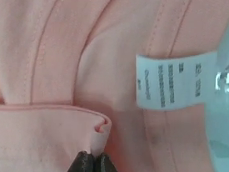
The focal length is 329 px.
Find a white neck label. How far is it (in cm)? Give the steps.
Position in the image: (176, 79)
Edge pixels: (136, 83), (215, 80)
Apparent size = √((215 - 136)² + (83 - 80)²) = 79 px
Real size ≈ 3.4 cm
Distance = focal length · real size / apparent size = 329 · 3.4 / 79 = 14.2 cm
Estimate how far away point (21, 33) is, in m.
0.144
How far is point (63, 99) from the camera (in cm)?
15.9
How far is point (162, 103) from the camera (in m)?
0.147
